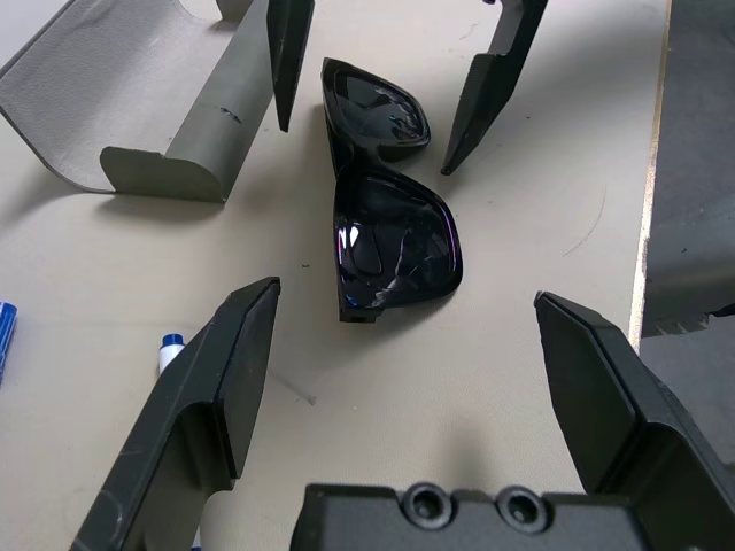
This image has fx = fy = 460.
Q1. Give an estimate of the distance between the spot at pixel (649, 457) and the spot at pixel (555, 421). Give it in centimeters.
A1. 7.9

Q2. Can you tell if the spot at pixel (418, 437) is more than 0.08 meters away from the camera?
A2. Yes.

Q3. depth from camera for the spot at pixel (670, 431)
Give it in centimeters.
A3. 7.3

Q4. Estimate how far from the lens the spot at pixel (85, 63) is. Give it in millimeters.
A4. 213

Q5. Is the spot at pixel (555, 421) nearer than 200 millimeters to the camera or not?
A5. Yes.

